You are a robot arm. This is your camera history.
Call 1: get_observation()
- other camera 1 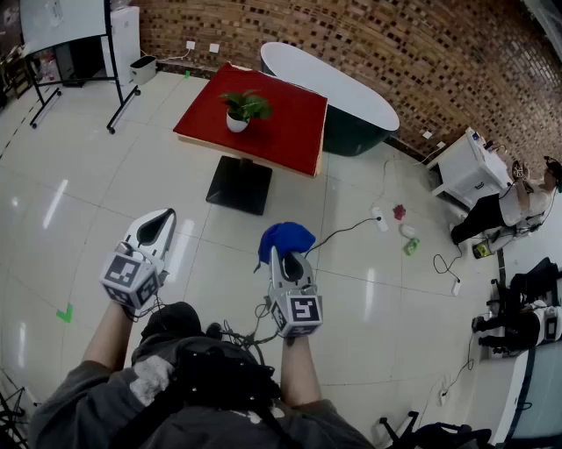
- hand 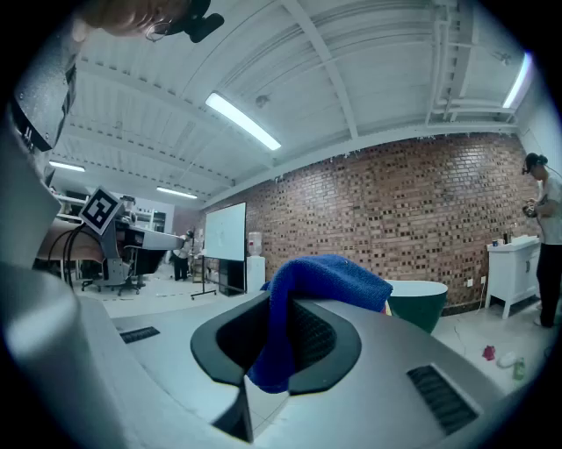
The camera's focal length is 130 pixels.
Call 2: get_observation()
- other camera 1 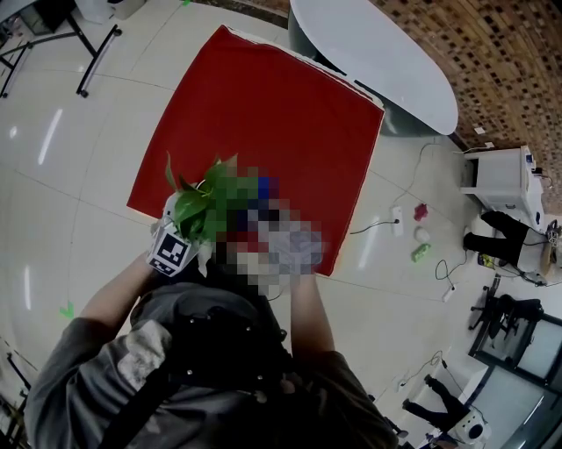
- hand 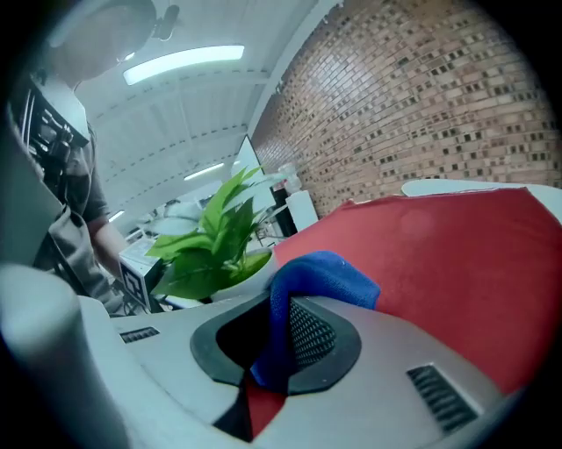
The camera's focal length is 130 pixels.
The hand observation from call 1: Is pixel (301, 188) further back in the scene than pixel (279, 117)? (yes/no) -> yes
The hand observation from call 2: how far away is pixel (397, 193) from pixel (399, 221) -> Straight line: 1.24 metres.
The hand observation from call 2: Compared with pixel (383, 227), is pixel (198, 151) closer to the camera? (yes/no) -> no
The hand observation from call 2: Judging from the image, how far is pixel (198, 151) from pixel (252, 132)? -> Close to 1.86 metres.
